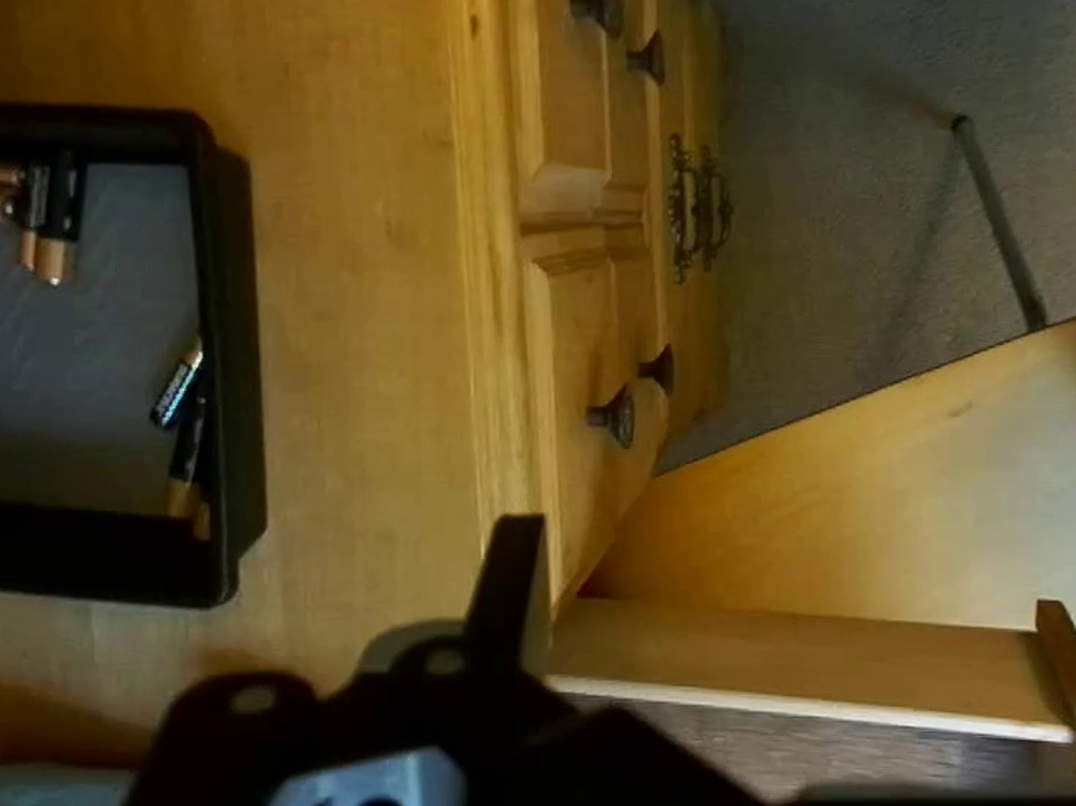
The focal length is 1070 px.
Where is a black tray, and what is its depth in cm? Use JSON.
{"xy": [229, 316], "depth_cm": 37.5}
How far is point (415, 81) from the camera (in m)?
0.378
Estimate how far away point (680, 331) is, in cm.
83.2
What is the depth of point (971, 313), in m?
1.092
